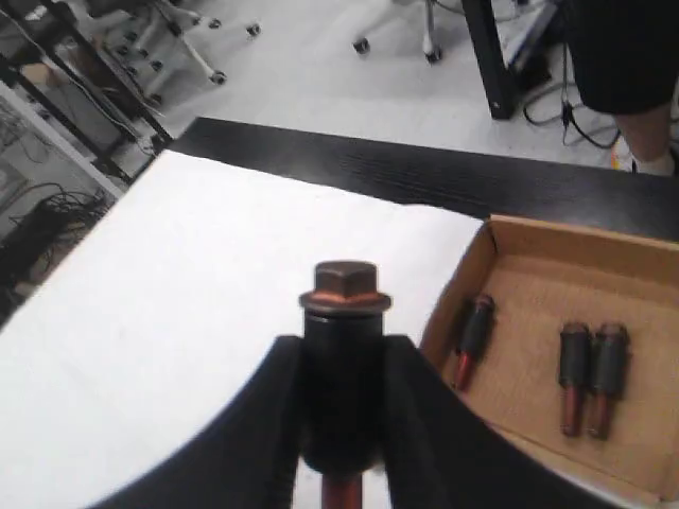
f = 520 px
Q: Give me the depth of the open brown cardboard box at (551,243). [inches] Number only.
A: 15.4
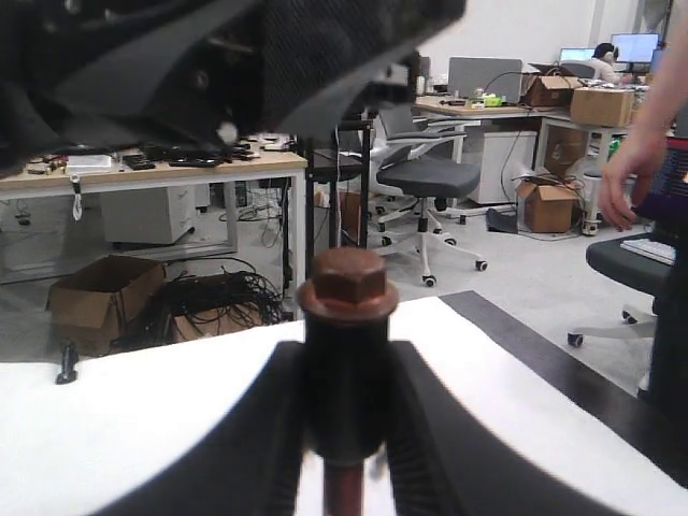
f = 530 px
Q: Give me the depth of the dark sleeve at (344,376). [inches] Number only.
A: 4.1
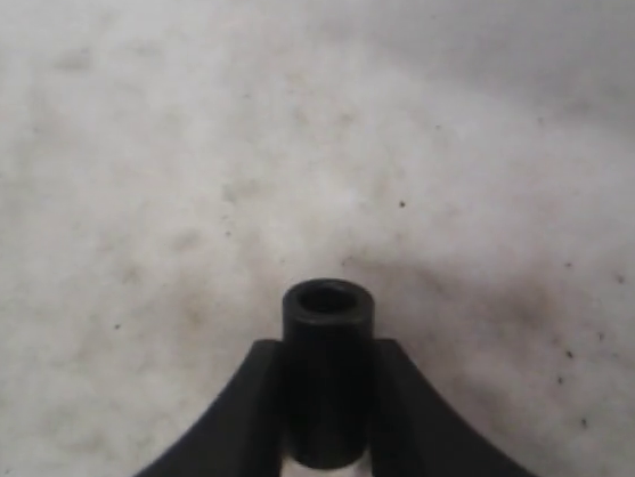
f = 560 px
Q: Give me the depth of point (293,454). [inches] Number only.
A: 4.6
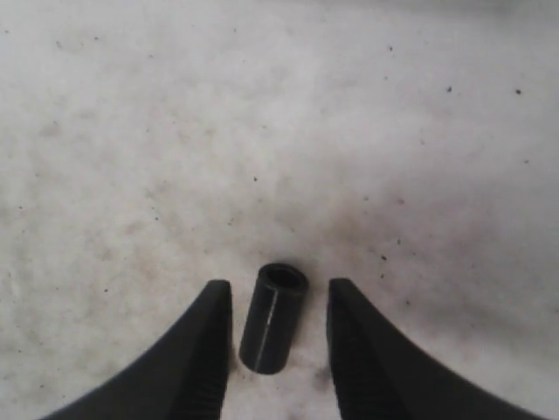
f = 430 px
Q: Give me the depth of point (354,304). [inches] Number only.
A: 3.9
